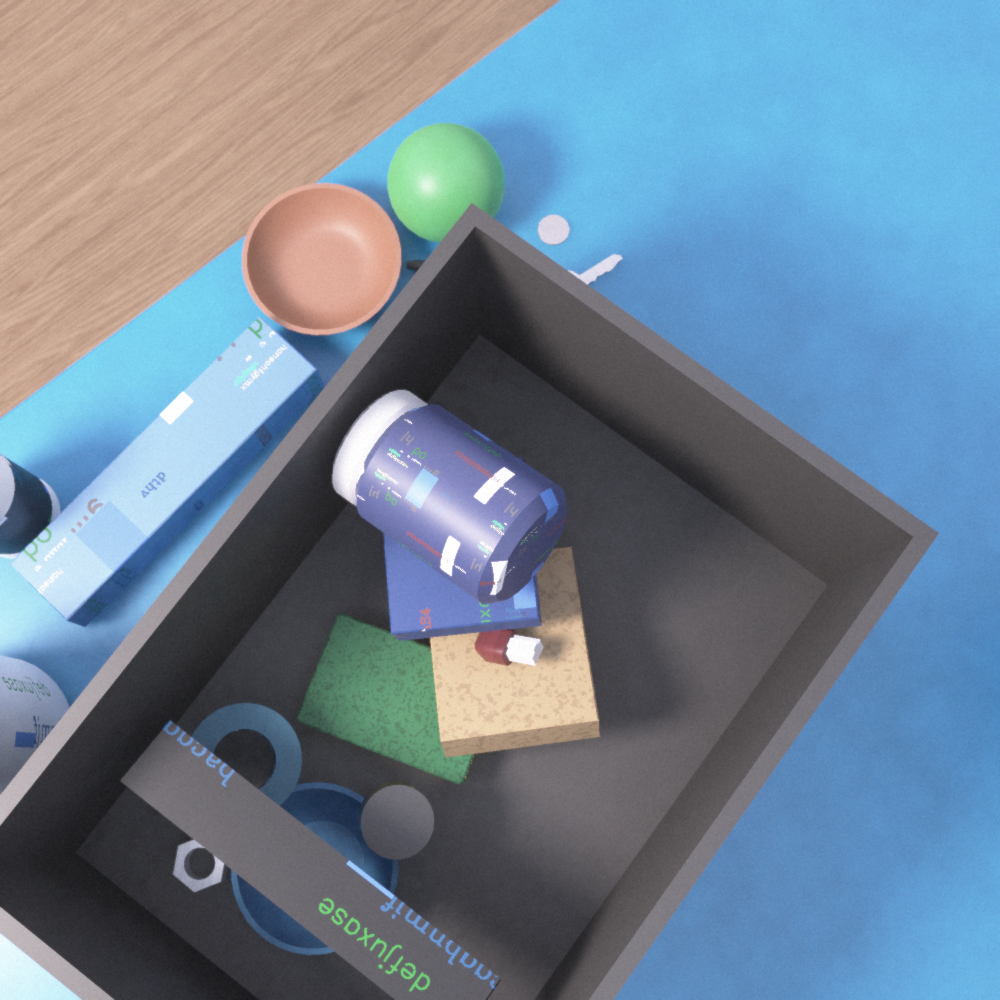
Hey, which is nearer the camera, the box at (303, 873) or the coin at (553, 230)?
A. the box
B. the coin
A.
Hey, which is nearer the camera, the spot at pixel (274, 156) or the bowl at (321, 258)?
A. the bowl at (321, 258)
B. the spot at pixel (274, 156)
A.
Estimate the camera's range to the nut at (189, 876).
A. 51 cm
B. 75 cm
B.
